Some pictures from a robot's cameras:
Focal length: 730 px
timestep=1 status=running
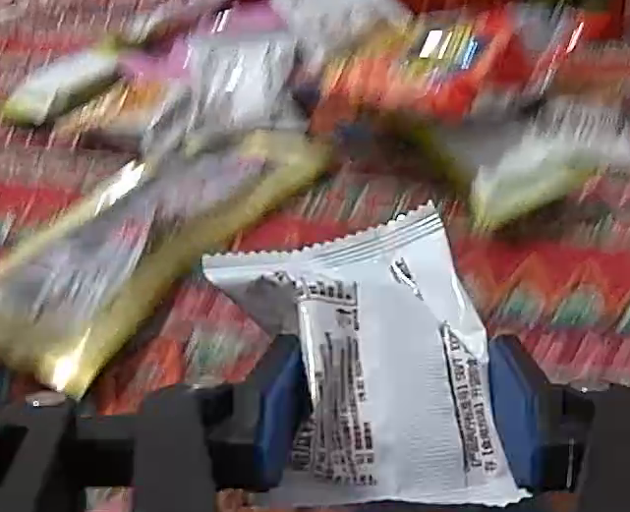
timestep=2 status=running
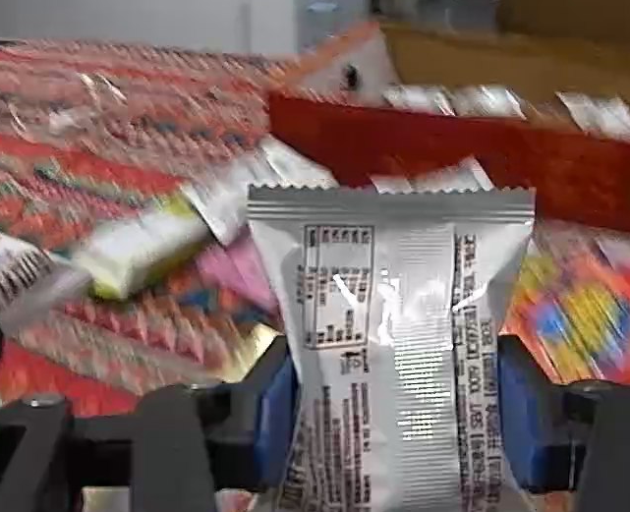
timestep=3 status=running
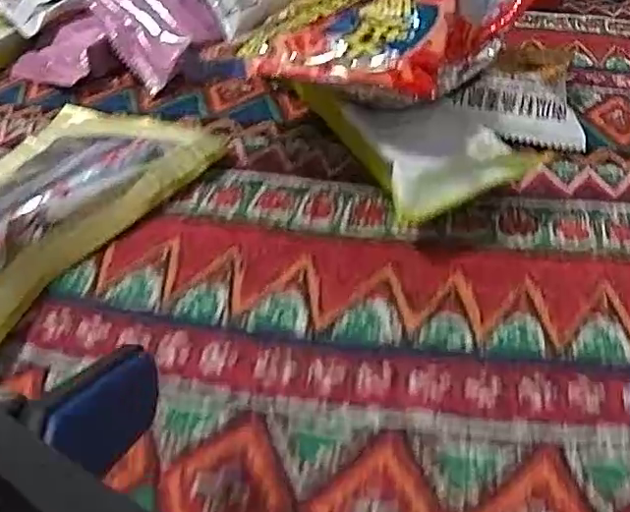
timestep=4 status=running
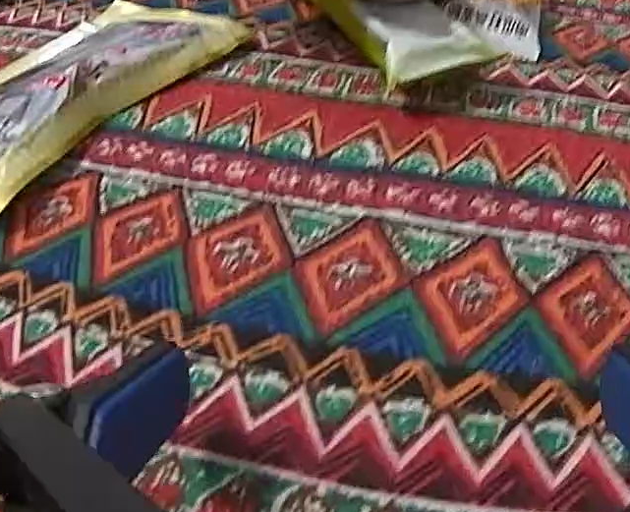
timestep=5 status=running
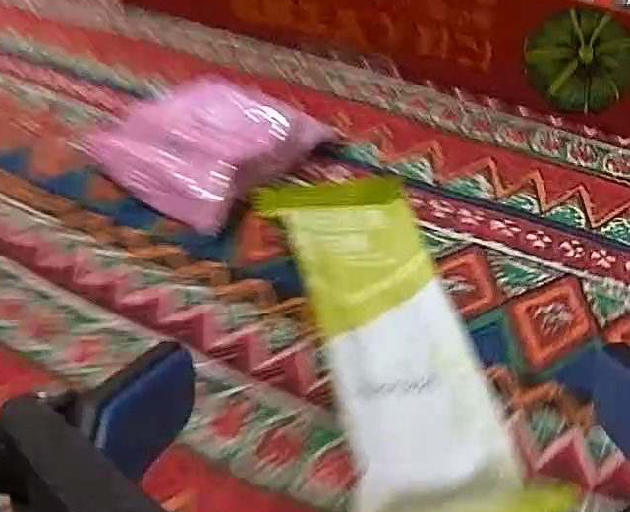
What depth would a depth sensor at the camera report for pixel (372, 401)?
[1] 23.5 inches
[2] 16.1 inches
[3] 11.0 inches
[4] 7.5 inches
4
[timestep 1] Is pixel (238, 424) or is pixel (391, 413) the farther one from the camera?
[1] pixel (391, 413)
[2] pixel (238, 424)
1
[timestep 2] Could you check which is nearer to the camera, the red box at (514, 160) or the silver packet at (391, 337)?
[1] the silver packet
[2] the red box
1
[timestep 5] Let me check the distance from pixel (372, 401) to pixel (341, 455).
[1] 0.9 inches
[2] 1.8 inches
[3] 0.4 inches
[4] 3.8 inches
1
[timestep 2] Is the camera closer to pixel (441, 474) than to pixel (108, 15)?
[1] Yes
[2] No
1
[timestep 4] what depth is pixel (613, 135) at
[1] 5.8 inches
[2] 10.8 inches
2
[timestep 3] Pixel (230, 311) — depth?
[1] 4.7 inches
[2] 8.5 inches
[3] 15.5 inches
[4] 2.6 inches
2
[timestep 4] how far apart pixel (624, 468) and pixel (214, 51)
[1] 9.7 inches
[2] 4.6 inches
1
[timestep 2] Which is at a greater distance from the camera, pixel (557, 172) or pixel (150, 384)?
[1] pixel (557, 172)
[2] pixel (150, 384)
1
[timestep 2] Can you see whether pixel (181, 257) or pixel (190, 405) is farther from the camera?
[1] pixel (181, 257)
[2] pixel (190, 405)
1
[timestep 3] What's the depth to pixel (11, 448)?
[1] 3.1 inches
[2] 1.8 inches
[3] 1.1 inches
1
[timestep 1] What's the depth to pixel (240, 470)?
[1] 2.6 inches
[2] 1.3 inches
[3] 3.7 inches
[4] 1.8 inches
3
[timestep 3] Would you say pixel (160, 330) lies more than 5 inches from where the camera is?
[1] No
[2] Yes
2
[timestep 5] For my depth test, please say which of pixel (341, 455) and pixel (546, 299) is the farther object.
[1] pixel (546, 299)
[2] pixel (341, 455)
1
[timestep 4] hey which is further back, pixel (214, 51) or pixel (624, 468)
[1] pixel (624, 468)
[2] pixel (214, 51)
2
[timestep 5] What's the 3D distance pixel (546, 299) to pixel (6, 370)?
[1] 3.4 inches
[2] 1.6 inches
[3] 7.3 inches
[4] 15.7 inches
3
